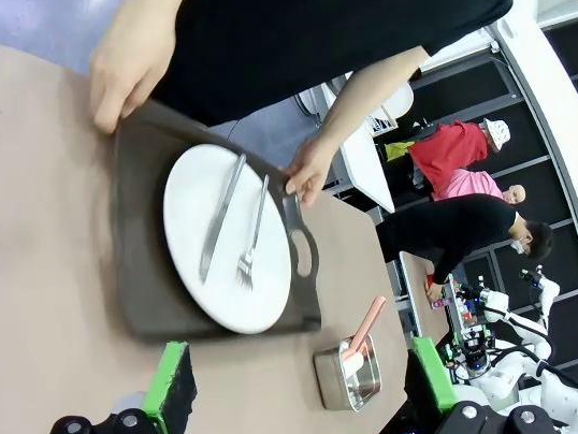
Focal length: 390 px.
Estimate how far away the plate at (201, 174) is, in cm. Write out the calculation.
Physical span ≈ 26.1 cm
Edge pixels: (195, 148), (259, 332)
Span in pixels = √((259 − 195)² + (332 − 148)²) = 195 px
Depth = focal length × physical span ÷ span in pixels = 390 × 26.1 ÷ 195 = 52.2 cm
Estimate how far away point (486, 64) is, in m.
3.65
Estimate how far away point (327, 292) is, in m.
0.78
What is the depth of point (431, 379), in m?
0.11
